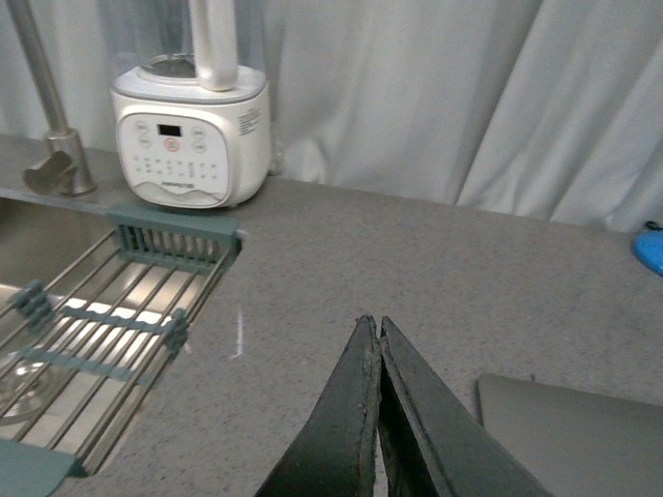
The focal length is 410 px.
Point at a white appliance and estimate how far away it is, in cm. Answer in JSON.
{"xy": [191, 135], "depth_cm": 52.4}
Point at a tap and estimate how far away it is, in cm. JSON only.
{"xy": [53, 124], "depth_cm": 57.3}
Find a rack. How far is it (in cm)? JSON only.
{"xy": [93, 331], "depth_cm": 51.2}
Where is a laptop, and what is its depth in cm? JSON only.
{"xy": [579, 435], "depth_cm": 36.0}
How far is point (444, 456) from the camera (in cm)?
6.0
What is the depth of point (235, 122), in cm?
53.5
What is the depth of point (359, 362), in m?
0.079
